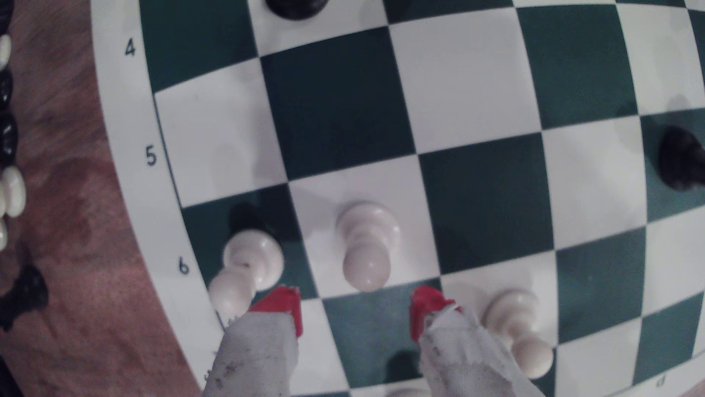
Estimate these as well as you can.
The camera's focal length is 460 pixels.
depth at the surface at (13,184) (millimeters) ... 123
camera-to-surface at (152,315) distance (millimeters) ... 140
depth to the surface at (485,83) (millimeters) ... 116
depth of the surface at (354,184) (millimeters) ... 124
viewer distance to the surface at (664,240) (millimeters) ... 126
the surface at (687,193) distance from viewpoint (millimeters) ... 121
